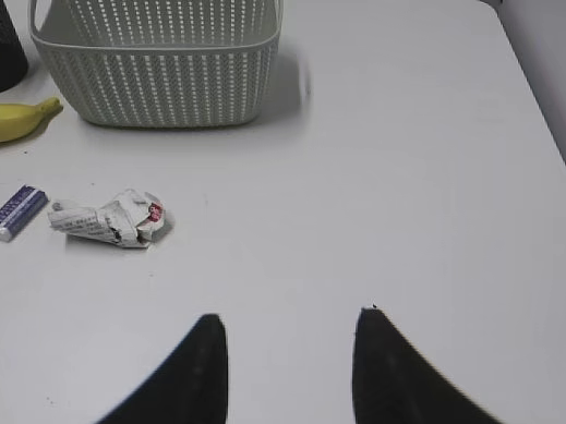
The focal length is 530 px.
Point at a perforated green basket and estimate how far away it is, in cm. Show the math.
Location: (156, 56)
Edges: (45, 64), (274, 64)
Size in pixels = 274 - 45 = 229 px
Physical size ≈ 18.7 cm
Depth = focal length × physical size / size in pixels = 530 × 18.7 / 229 = 43.3 cm
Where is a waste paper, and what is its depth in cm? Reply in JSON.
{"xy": [112, 218], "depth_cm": 40.4}
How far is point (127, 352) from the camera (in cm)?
36.4
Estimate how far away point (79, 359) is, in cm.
36.0
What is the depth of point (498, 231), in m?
0.443
